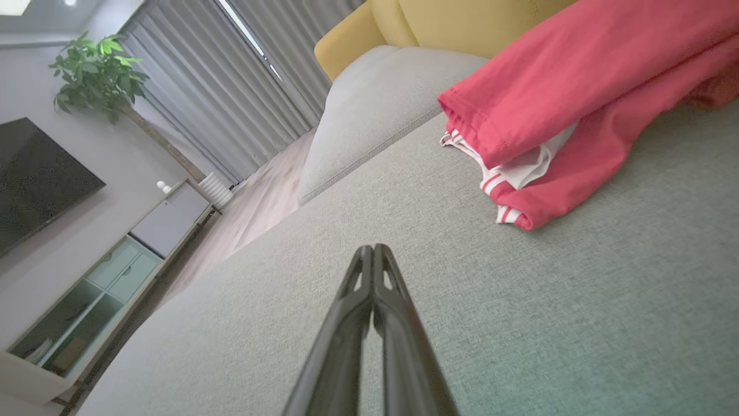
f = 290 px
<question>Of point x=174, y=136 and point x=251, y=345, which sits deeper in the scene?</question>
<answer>Point x=174, y=136.</answer>
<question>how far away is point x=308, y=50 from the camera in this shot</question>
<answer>About 3.16 m.</answer>
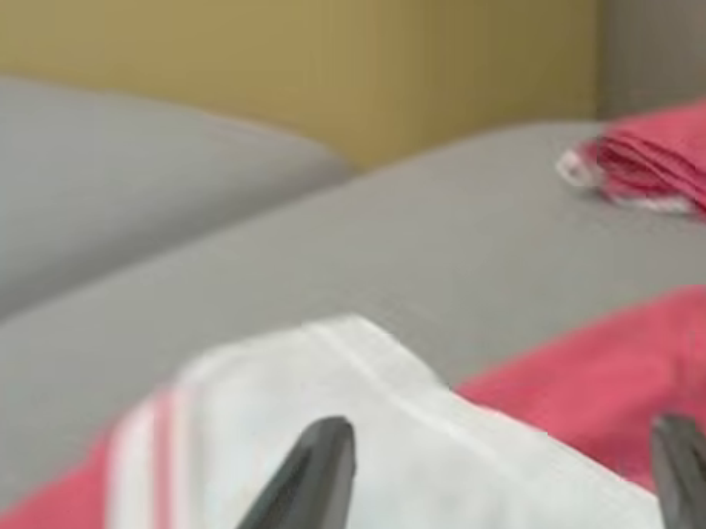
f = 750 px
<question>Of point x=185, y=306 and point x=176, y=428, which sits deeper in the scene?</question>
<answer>Point x=185, y=306.</answer>
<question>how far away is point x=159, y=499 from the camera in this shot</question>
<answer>About 0.16 m.</answer>
